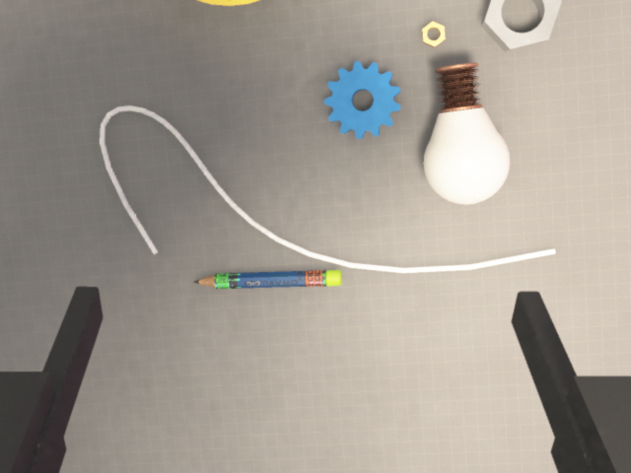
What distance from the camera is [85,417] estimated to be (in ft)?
1.72

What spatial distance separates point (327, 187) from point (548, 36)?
0.16 metres

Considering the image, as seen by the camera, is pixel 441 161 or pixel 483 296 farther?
pixel 483 296

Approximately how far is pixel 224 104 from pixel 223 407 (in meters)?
0.20

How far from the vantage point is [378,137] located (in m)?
0.47

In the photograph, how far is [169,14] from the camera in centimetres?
47.6

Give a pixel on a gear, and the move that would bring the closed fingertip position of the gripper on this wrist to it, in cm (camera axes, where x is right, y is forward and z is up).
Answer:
[356, 85], offset (2.7, 28.5, 10.8)

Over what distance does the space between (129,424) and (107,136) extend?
199 mm

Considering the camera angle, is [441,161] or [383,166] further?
[383,166]

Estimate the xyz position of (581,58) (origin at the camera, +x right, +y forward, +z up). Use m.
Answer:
(0.160, 0.454, 0.108)

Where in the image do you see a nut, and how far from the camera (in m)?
[439, 29], 0.454 m

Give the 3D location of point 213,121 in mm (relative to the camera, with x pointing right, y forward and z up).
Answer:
(-66, 483, 74)

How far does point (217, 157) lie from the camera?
48.7cm

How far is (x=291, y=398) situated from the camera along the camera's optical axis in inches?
19.91

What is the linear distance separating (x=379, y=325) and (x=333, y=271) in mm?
48

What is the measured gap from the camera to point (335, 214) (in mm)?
484

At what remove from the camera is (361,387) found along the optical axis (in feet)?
1.64

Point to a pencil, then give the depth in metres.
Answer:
(272, 279), 0.485 metres

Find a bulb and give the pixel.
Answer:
[464,142]

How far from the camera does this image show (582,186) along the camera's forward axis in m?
0.47

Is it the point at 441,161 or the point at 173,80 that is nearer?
the point at 441,161
